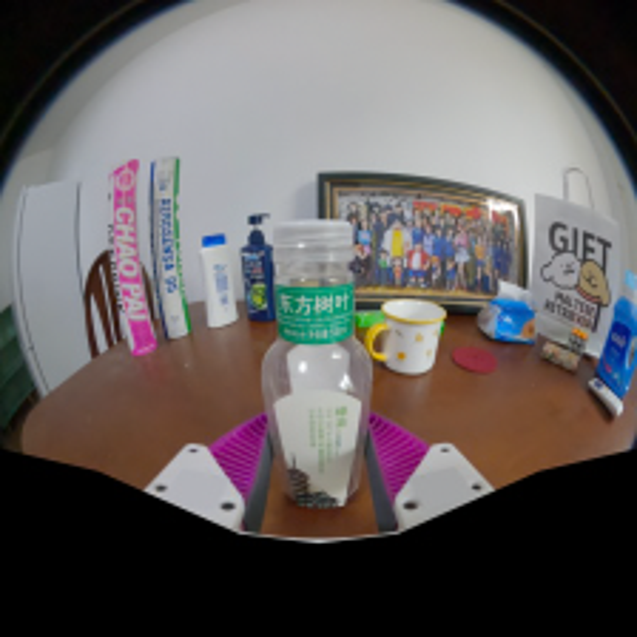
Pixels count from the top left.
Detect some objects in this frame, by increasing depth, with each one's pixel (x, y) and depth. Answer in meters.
- white yellow mug: [413, 325]; 0.307 m
- red coaster: [473, 359]; 0.357 m
- pink cylindrical tube: [137, 342]; 0.379 m
- blue tissue pack: [504, 319]; 0.404 m
- blue bottle: [257, 257]; 0.498 m
- framed group photo: [450, 245]; 0.541 m

